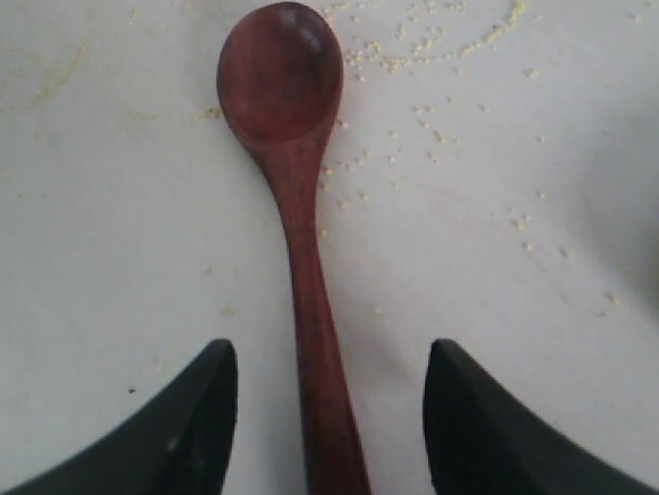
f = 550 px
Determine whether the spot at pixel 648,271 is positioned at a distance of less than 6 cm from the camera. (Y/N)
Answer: N
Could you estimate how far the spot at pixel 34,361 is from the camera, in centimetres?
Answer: 16.2 cm
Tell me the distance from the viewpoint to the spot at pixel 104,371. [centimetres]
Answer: 15.6 cm
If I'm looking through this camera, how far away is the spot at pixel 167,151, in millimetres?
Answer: 186 mm
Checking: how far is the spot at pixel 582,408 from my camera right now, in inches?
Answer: 5.0 in
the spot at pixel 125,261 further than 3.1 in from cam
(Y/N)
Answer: Y
